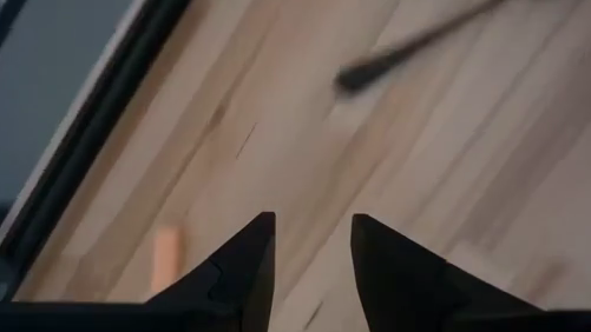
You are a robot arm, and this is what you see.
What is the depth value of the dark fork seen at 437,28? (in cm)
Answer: approx. 25.7 cm
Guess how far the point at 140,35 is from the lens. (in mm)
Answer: approx. 268 mm
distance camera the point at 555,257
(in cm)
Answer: approx. 24.5 cm
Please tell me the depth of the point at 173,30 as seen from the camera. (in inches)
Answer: approx. 11.0 in
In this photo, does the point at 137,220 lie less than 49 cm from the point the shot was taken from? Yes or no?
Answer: yes
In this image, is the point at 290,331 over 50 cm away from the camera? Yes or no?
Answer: no
